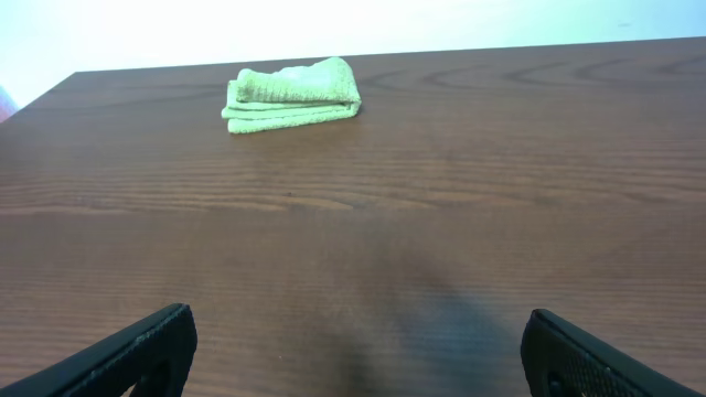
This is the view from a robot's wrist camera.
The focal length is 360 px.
How far away does the spot at [31, 51] sit from the point where this was shot? Tell me briefly. Maybe 63.9 cm.
From this vantage point, how far off is the spot at [207, 132]? Tell me briefly. 44.5 cm.
Distance, the spot at [628, 328] to the spot at [207, 132]? Tell me briefly. I'd say 45.1 cm.
Give me the range from the camera to the spot at [616, 150]. Tell me briefly. Somewhere near 35.8 cm.
the depth at the spot at [52, 79]? Tell me briefly. Roughly 67.3 cm.
How far back from the lens is the spot at [613, 351]? Tell me briefly. The spot at [613, 351] sits about 7.0 cm away.
Tell me how far it is between the spot at [52, 79] and the spot at [613, 351]. Tell me briefly. Roughly 90.6 cm in a straight line.
